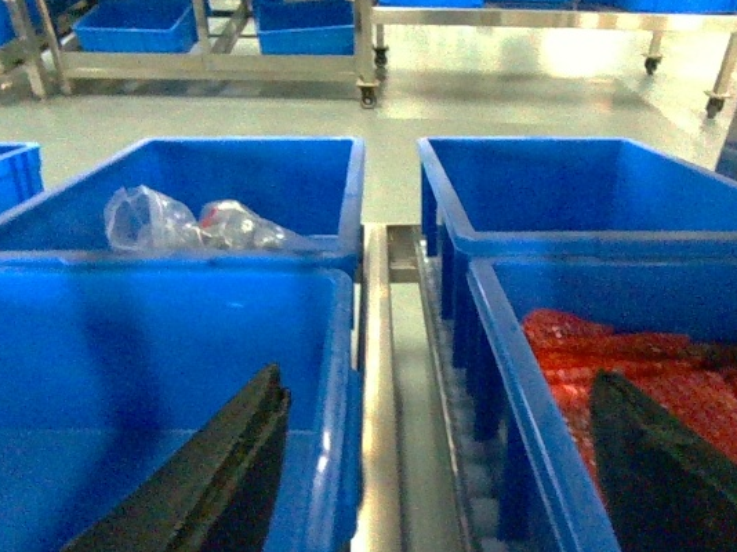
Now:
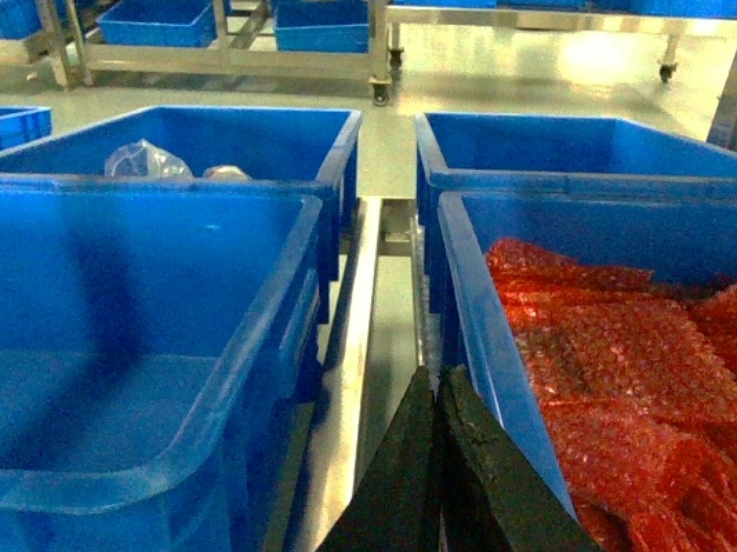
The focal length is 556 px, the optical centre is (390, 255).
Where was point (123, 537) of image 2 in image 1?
out of view
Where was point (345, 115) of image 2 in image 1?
[348, 144]
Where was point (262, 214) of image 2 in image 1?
[288, 291]
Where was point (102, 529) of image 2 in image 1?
out of view
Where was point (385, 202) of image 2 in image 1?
[390, 228]
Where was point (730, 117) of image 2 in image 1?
out of view
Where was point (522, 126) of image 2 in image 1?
[527, 150]
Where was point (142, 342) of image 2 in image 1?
[163, 419]
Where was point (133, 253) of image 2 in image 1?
[152, 333]
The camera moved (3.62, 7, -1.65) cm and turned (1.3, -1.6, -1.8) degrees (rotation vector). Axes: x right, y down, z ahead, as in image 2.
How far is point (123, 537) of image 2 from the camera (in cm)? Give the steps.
Match in image 1: out of view, so can't triangulate
Depth by eye ≈ 17.1 cm
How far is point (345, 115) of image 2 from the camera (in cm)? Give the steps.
Match in image 1: (348, 144)
Lens distortion: small
With the camera's turn undone = (348, 144) rotated by (-1.3, 1.6, 1.8) degrees = (367, 156)
Disparity in y = 156 − 115 = 41 px
Pixels from centre = 156 − 255 = -99 px
Depth = (focal length × move down − pixels from centre × move ahead) ÷ disparity = (556 × 7 − (-99) × (-1.65)) ÷ 41 = (3892 − 163.35) ÷ 41 = 3728.65 ÷ 41 = 90.9 cm
